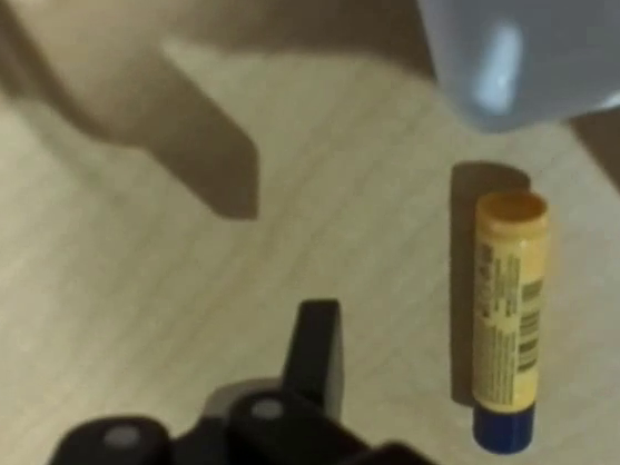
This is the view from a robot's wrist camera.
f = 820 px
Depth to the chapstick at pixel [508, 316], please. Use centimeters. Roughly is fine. 19 centimeters
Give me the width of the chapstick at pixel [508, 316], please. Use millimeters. 16 millimeters
